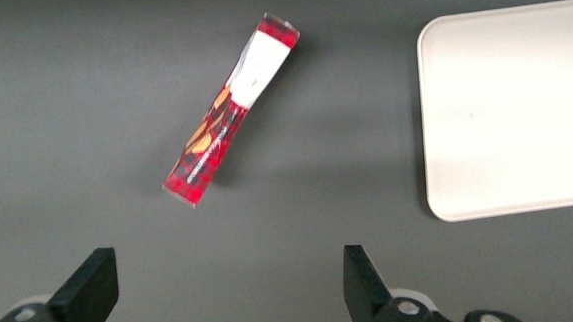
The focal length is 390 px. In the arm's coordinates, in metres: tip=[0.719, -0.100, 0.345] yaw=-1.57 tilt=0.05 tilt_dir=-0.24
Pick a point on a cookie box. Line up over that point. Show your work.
Cookie box: at (230, 111)
Spot straight below the gripper: (242, 135)
Offset right in the picture ≈ -0.009 m
Offset up in the picture ≈ 0.040 m
Picture right, in the arm's axes = (cos(yaw), sin(yaw)) = (cos(-1.57), sin(-1.57)) = (0.001, -1.000)
Picture up, in the arm's axes = (-sin(yaw), cos(yaw)) = (1.000, 0.001)
Move = offset right × picture right + offset up × picture up = -0.009 × (0.001, -1.000) + 0.040 × (1.000, 0.001) = (0.040, 0.009) m
New position = tip + move = (0.719, -0.100) + (0.040, 0.009) = (0.759, -0.091) m
Distance to move = √(0.040² + 0.009²) = 0.041 m
Lined up before moving (within 0.02 m)? 0.041 ≥ 0.02, so no
